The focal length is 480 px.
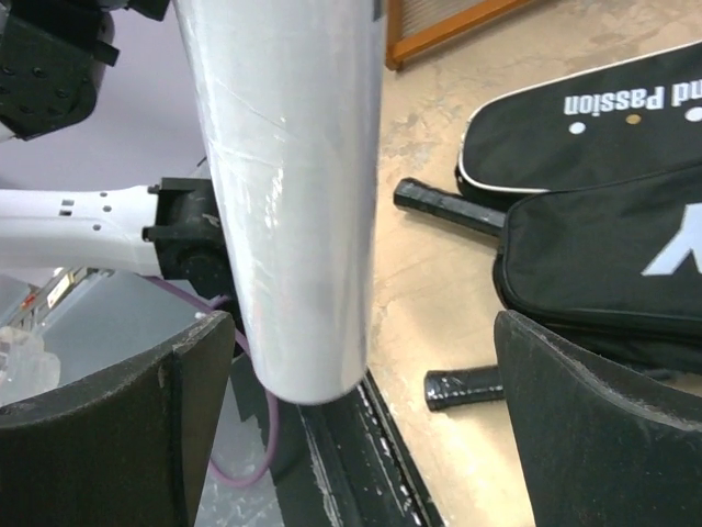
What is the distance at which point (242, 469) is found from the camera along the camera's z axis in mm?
431

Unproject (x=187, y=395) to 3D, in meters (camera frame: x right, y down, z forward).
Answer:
(-0.038, 0.031, 0.112)

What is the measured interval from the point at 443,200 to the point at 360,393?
17.6cm

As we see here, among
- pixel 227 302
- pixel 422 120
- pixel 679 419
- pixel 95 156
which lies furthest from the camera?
pixel 95 156

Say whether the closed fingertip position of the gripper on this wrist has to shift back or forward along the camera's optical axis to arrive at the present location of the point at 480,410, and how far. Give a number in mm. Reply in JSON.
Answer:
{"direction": "forward", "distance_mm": 186}

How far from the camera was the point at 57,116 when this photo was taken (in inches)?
10.57

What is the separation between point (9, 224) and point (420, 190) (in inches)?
12.86

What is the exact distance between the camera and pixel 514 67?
1.467ft

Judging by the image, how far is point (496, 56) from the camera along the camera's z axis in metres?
0.467

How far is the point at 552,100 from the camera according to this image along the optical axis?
0.384m

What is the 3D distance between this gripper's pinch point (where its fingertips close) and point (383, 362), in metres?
0.260

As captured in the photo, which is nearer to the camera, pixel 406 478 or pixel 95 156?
pixel 406 478

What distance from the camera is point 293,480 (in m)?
0.394

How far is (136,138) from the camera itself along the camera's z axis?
0.655m

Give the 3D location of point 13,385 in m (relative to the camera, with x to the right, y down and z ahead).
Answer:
(-0.450, 0.163, 0.644)

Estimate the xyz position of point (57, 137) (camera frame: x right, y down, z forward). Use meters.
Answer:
(-0.374, -0.160, 0.618)

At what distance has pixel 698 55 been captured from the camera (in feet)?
1.088

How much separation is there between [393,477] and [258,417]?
0.152m

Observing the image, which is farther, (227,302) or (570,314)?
(227,302)

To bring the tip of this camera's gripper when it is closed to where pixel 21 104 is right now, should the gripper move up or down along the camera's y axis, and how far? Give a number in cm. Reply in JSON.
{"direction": "up", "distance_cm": 10.3}

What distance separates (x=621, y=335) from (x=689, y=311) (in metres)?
0.038

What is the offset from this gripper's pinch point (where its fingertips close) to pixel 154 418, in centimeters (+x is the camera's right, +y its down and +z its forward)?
(-4.3, 1.3, -5.4)

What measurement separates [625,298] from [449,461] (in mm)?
163

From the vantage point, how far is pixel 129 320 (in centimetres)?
65.0

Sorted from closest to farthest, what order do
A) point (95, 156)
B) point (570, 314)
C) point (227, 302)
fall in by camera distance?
point (570, 314)
point (227, 302)
point (95, 156)

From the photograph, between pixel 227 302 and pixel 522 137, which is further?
pixel 227 302

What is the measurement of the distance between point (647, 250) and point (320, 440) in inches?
11.15
